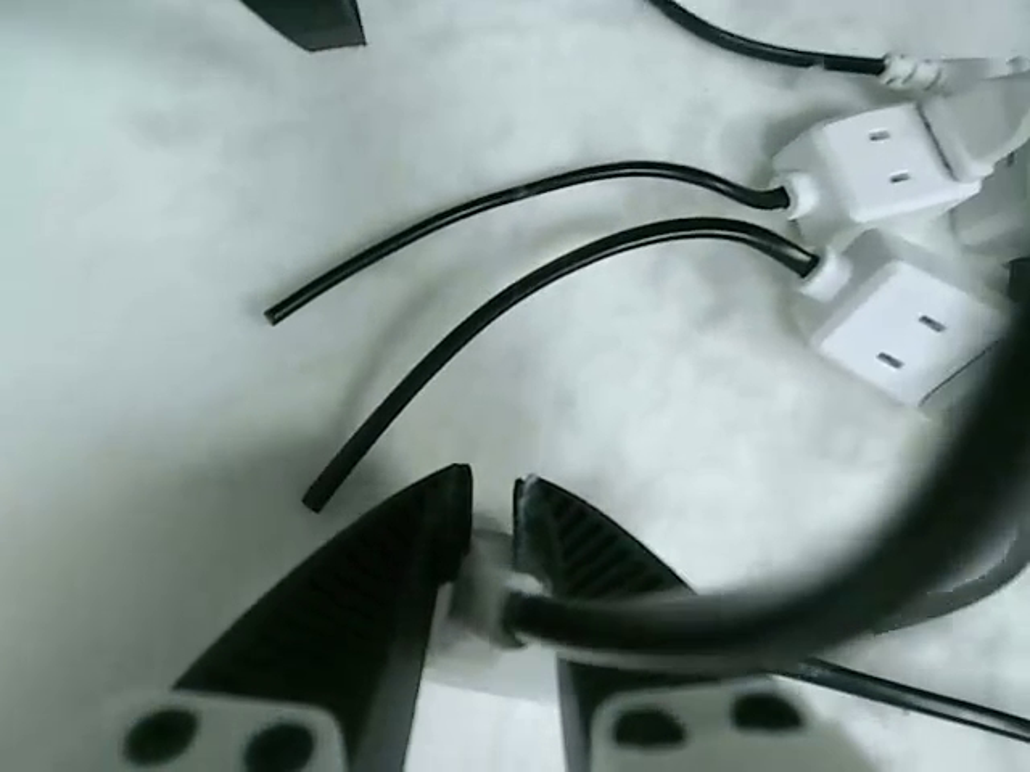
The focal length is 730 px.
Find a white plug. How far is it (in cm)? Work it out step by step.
Pixel: (903, 322)
Endpoints: (861, 379), (934, 256)
Size in pixels = √((934 − 861)² + (379 − 256)²) = 143 px
True size ≈ 3.3 cm
Distance from the camera = focal length × true size / size in pixels = 730 × 3.3 / 143 = 16.8 cm
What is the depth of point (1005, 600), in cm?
18.2
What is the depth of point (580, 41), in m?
0.178
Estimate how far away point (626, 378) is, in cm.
16.2
